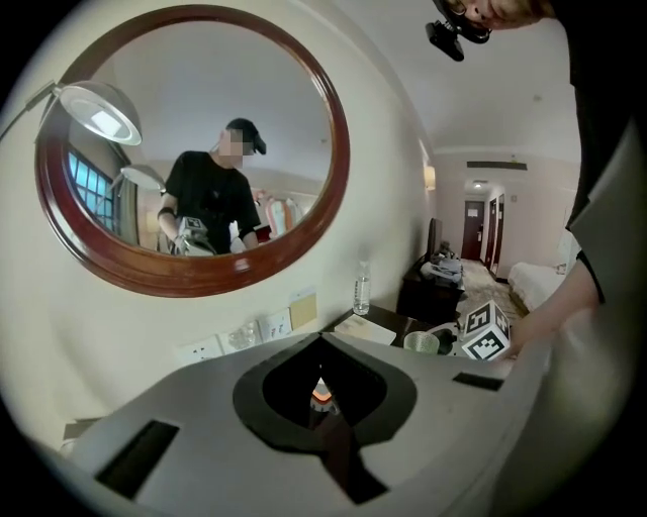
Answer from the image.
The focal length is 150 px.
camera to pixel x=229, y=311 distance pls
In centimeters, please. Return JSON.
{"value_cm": 29.7}
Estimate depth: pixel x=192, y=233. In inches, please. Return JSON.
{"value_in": 8.9}
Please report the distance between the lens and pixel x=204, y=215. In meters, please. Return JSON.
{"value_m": 0.237}
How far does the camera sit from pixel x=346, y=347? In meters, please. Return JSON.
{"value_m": 0.087}
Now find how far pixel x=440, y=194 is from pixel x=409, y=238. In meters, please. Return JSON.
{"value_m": 3.330}
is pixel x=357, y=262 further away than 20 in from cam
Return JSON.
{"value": true}
